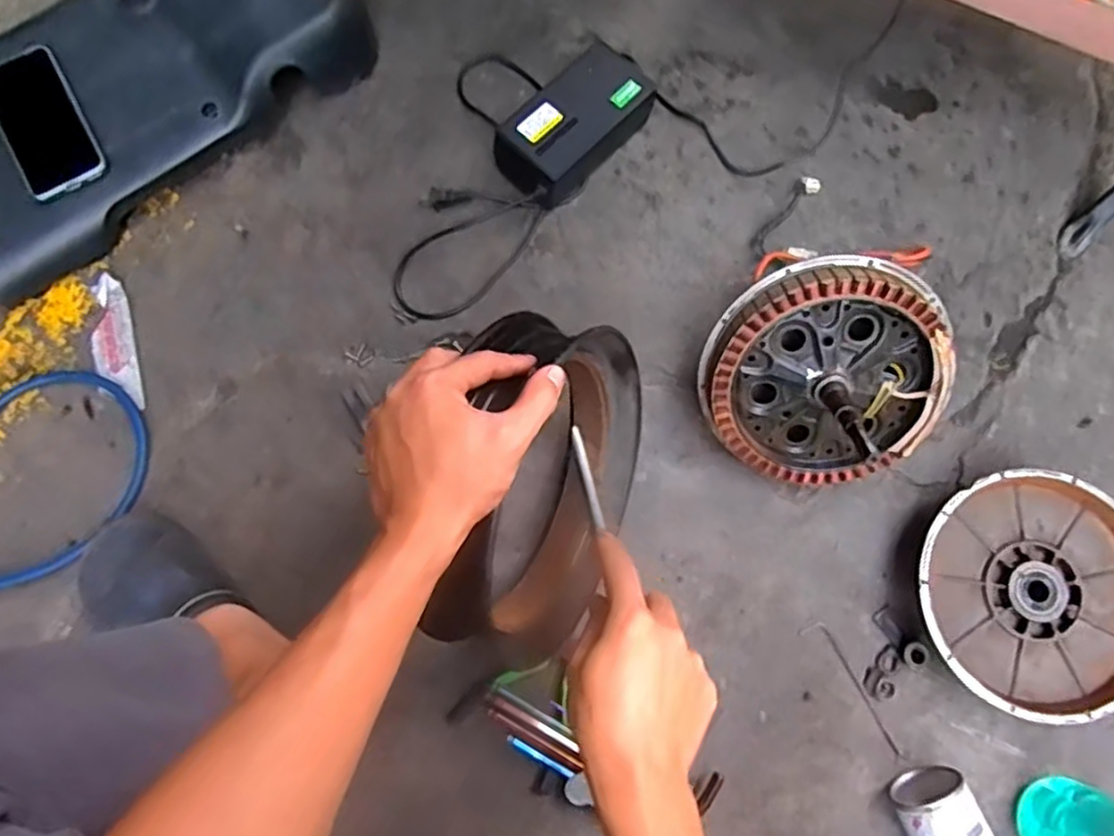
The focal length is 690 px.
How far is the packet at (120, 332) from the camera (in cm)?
72.2
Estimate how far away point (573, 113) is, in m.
0.70
